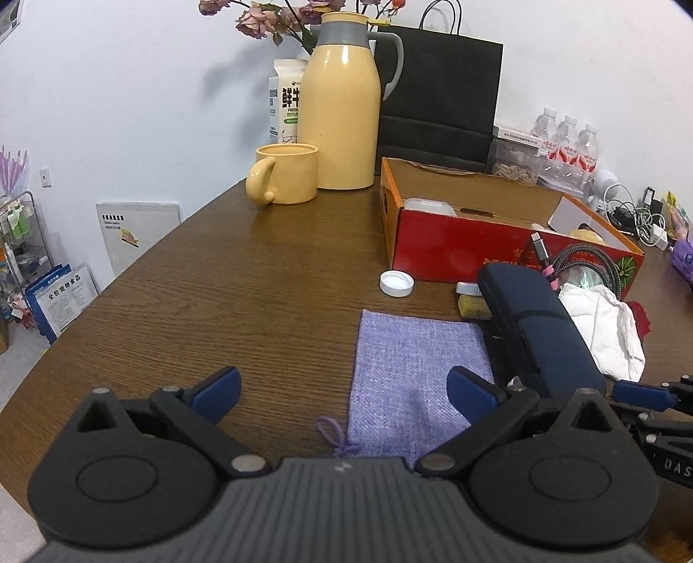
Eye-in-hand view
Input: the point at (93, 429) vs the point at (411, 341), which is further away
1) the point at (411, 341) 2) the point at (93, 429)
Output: 1
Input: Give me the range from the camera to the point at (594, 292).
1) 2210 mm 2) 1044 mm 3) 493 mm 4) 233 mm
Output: 4
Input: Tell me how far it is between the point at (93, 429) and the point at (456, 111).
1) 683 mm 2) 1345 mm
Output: 1
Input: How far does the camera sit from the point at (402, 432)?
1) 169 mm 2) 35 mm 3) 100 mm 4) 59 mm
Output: 1
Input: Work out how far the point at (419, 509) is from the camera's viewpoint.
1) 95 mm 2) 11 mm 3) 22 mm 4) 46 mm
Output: 4
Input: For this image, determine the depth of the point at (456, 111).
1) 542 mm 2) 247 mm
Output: 1
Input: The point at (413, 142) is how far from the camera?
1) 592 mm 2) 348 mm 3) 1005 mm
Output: 1
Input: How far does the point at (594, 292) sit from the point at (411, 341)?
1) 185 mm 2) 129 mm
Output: 1
